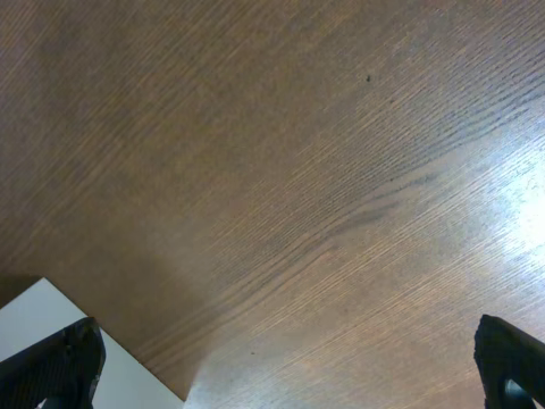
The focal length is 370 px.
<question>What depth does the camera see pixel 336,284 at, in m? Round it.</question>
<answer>about 0.32 meters</answer>
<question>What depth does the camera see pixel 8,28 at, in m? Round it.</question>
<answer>about 0.28 meters</answer>
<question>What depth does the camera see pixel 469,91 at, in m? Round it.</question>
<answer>about 0.26 meters</answer>
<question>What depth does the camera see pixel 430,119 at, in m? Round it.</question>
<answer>about 0.27 meters</answer>
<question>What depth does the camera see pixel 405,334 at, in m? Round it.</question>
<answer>about 0.33 meters</answer>
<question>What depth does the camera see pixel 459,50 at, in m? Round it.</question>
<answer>about 0.25 meters</answer>
